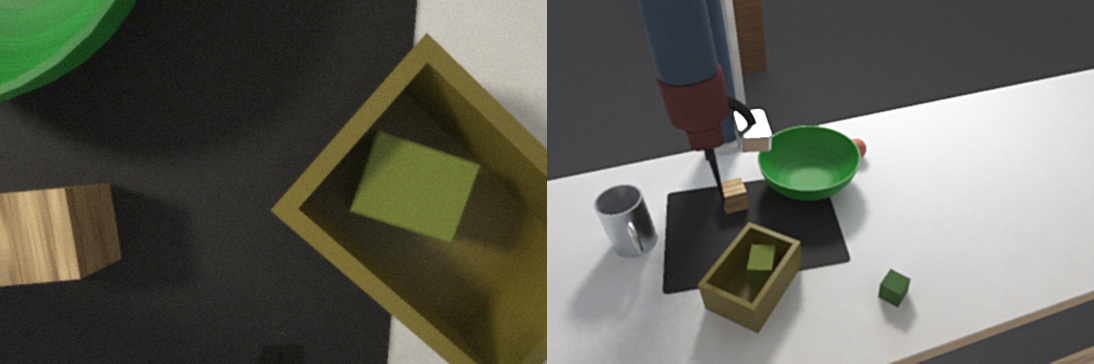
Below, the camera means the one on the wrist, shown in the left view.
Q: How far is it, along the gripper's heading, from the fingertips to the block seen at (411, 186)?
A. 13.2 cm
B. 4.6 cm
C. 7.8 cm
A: C
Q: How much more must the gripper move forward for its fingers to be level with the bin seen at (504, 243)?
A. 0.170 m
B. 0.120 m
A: B
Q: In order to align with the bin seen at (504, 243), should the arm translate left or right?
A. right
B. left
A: A
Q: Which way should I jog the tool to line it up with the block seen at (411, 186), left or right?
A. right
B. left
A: A
